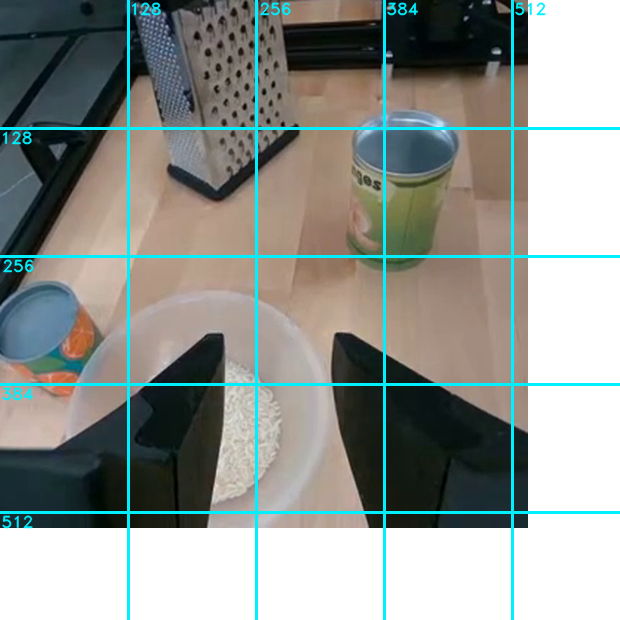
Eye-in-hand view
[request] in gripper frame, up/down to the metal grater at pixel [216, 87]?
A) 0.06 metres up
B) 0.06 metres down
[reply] A
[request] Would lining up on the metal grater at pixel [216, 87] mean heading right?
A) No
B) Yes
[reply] A
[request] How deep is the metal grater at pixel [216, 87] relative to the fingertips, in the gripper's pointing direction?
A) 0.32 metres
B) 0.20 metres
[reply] A
